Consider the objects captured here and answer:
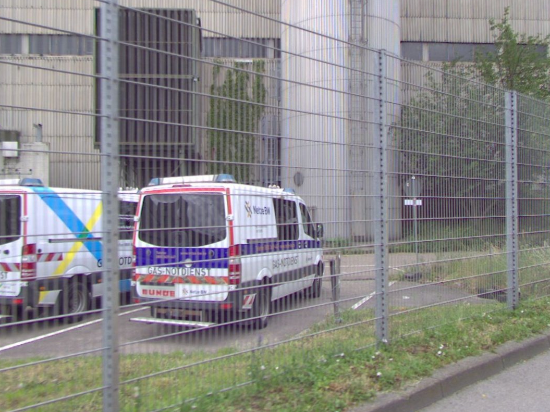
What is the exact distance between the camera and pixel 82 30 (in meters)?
2.62

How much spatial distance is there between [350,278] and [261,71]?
12.1 m

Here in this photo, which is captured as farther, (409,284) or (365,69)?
(409,284)

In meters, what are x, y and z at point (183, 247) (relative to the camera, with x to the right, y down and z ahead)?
(-1.45, 0.63, 8.05)

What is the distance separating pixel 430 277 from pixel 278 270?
7275 mm

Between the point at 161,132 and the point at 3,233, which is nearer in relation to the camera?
the point at 3,233

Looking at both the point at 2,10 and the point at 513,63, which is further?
the point at 513,63

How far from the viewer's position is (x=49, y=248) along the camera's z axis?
33.9 feet

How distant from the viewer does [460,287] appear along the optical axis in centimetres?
1359

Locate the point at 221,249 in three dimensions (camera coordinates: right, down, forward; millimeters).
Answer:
(-824, 634, 7833)

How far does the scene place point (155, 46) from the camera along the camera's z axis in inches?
114

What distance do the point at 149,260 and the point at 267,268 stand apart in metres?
1.96

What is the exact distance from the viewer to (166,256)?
321 inches

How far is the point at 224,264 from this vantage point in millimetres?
7829

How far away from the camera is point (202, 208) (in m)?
3.09

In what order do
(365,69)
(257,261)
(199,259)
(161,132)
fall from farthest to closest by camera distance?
(161,132), (257,261), (199,259), (365,69)

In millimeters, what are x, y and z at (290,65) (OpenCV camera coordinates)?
(102, -962, 3664)

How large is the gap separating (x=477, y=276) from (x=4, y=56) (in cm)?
1357

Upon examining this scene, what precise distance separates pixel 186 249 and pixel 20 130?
87.1 ft

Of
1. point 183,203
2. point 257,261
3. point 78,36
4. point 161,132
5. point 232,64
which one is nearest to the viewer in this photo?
point 78,36

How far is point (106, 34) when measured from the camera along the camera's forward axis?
2697mm

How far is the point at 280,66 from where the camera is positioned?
357 centimetres

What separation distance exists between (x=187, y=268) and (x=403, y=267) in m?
9.51
